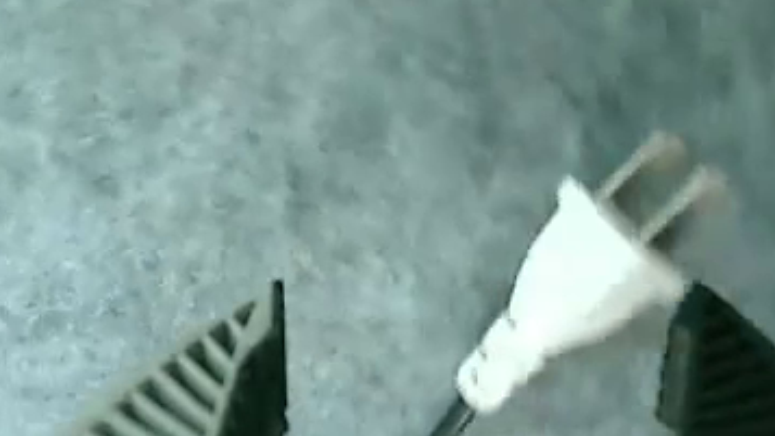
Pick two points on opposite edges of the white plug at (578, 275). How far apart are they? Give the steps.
Physical size ≈ 2.1 cm
Opposite edges: (530, 249), (644, 312)
Size in pixels = sqrt((644 - 530)^2 + (312 - 249)^2) = 130 px
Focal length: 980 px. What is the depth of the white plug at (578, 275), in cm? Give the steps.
Distance from the camera = focal length * physical size / size in pixels = 980 * 2.1 / 130 = 15.8 cm
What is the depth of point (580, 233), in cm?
15.7
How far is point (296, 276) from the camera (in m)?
0.171
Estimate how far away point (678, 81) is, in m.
0.160
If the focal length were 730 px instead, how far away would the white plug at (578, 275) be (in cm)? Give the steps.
Distance from the camera = focal length * physical size / size in pixels = 730 * 2.1 / 130 = 11.8 cm
